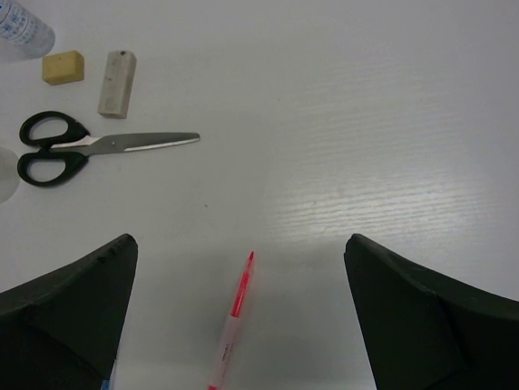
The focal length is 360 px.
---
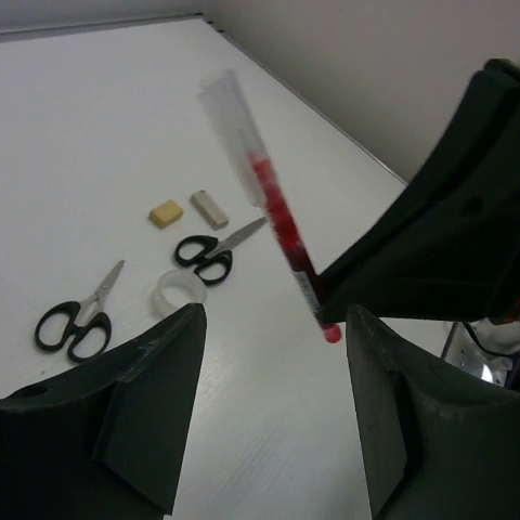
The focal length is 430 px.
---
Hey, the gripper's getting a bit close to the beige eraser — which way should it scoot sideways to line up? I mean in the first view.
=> Left.
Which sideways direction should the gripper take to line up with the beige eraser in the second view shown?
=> Left.
